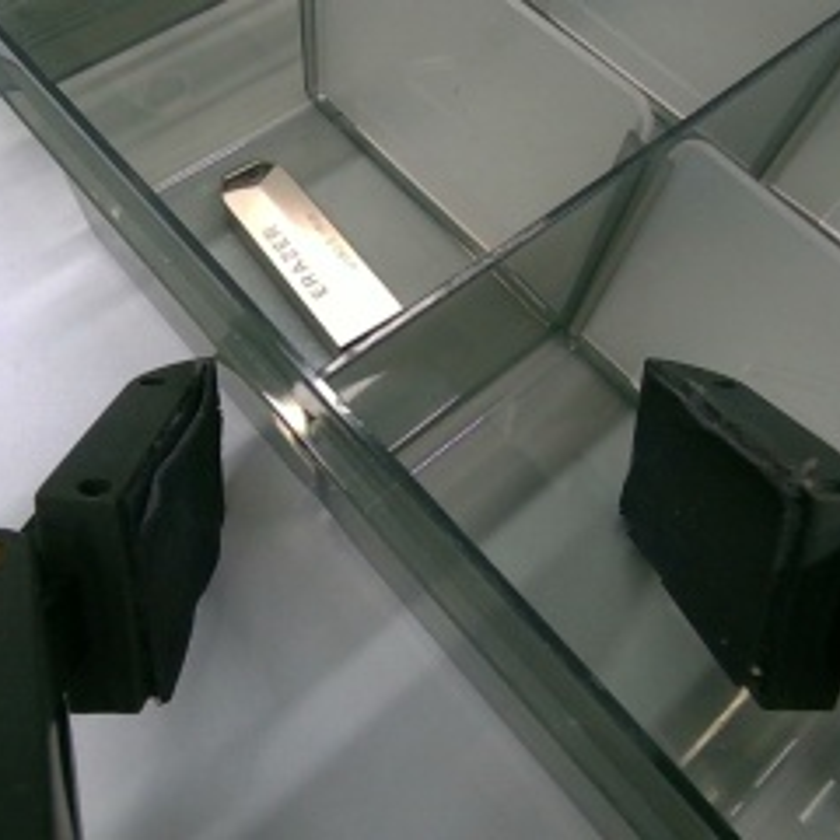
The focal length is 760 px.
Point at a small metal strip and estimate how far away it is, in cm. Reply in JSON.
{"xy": [348, 302], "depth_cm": 11.4}
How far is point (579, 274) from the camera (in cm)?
10.2
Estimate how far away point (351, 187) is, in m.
0.131
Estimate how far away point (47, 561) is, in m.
0.062
